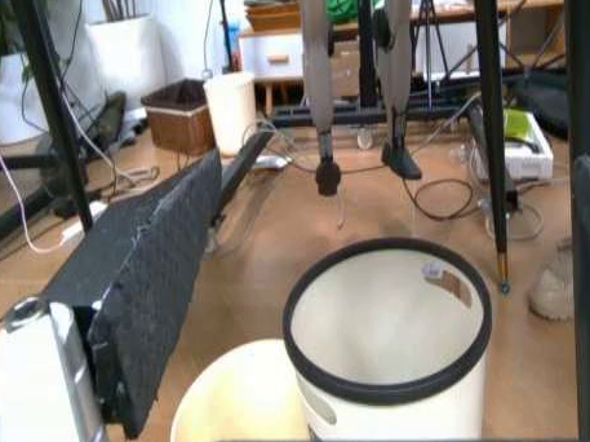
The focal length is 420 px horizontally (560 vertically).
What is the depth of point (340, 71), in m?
2.296
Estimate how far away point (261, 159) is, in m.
2.050
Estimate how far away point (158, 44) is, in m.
2.646
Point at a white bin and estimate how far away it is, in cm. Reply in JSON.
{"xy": [387, 322], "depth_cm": 58.7}
